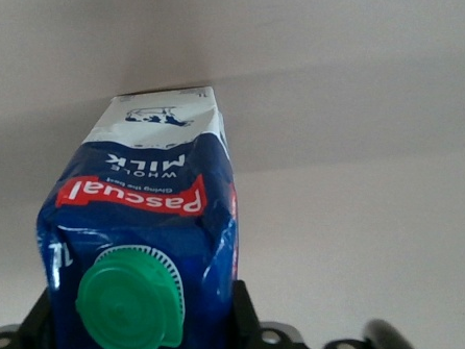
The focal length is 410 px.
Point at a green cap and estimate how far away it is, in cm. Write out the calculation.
Position in the image: (130, 308)
Endpoints: (76, 303), (182, 303)
Apparent span = 182 − 76 = 106 px
Real span ≈ 3.4 cm
Depth = focal length × real span ÷ apparent span = 410 × 3.4 ÷ 106 = 13.2 cm
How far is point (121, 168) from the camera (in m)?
0.173
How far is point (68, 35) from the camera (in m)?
0.280
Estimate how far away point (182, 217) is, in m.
0.136
